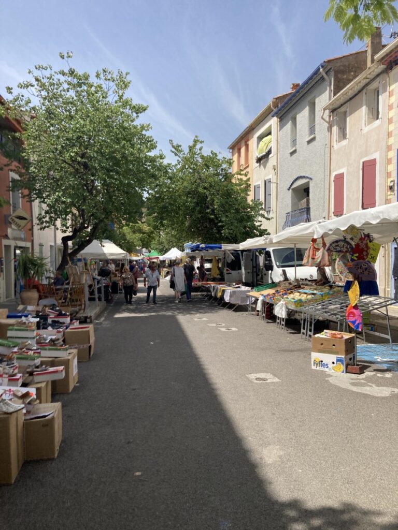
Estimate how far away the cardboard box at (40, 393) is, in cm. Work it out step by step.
Opposite edges: (42, 382), (42, 403)
Actual span: about 22.4 cm
Span in the image = 403 - 382 = 21 px
Focal length: about 420 px
Depth = focal length * actual span / span in the image = 420 * 22.4 / 21 = 448.0 cm
